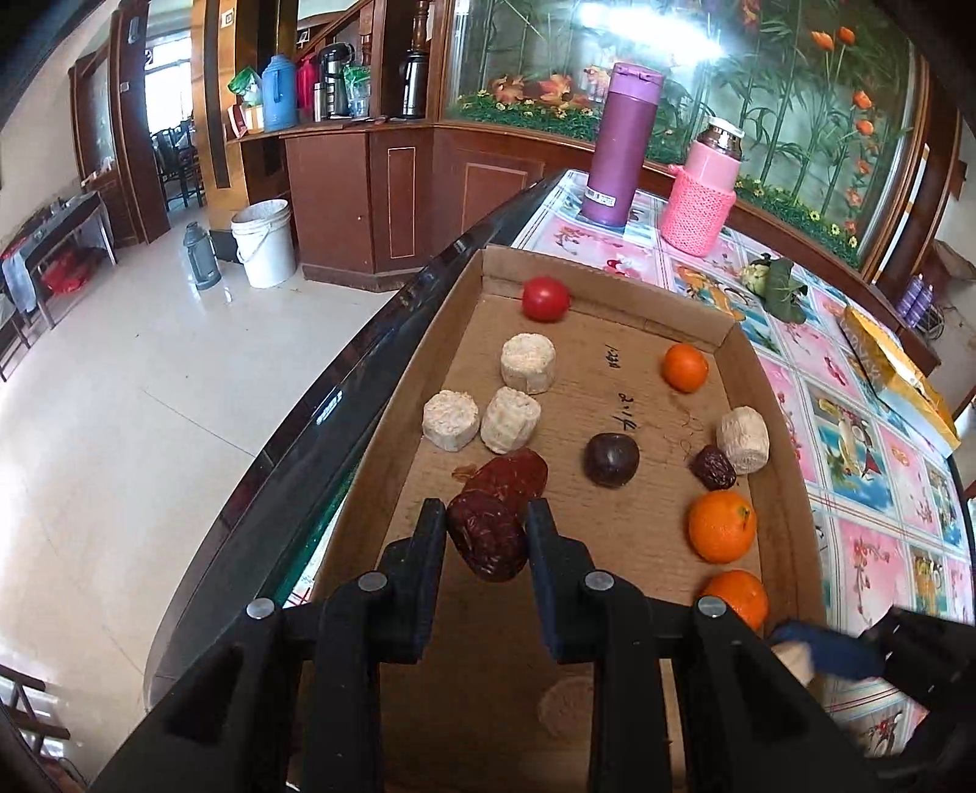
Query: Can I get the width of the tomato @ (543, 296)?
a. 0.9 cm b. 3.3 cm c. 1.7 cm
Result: b
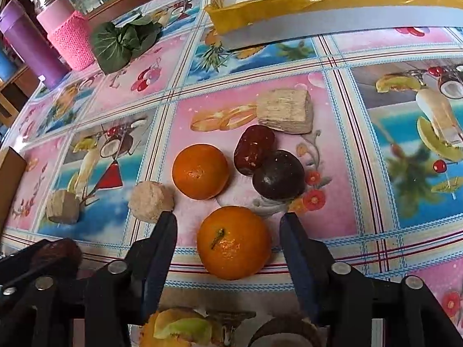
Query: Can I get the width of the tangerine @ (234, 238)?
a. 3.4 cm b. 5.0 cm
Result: a
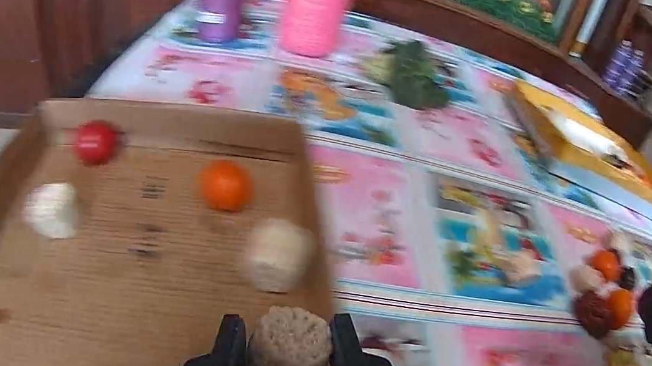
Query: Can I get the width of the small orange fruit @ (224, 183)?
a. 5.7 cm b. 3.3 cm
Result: b
